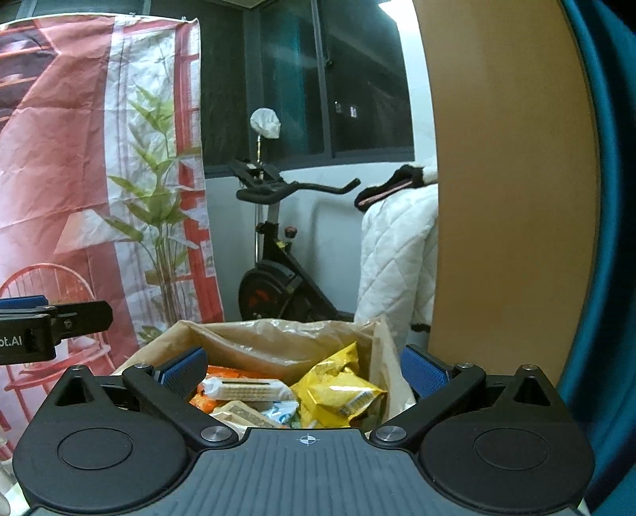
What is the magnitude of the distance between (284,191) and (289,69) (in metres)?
1.159

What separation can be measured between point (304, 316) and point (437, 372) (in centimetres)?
121.8

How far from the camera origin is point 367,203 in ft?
3.200

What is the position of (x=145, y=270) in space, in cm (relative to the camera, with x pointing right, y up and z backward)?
(-58.7, 2.4, -95.0)

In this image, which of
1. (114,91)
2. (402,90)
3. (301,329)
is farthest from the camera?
(402,90)

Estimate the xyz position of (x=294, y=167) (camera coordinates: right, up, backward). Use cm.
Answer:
(-8.5, 61.4, -159.2)

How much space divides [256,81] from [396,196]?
1.422m

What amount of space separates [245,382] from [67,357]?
0.855 m

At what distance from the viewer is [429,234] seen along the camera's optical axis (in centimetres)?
69.3

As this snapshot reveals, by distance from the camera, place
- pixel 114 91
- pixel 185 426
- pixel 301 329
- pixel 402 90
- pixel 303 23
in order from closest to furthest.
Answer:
pixel 185 426
pixel 301 329
pixel 114 91
pixel 402 90
pixel 303 23

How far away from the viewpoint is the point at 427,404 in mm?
68

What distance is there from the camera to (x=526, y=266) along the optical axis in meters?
0.421

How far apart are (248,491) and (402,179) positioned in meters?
0.961

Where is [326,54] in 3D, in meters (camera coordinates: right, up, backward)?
(0.094, 1.214, -1.286)

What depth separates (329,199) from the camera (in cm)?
140.6

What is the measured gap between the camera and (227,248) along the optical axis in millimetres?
1629

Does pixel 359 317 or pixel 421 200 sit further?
pixel 359 317

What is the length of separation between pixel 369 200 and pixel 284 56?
4.273 ft

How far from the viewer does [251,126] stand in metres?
1.658

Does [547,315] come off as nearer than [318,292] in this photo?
Yes

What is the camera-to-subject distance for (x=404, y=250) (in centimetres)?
70.6

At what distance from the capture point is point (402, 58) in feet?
3.466

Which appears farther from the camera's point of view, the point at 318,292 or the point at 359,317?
the point at 318,292
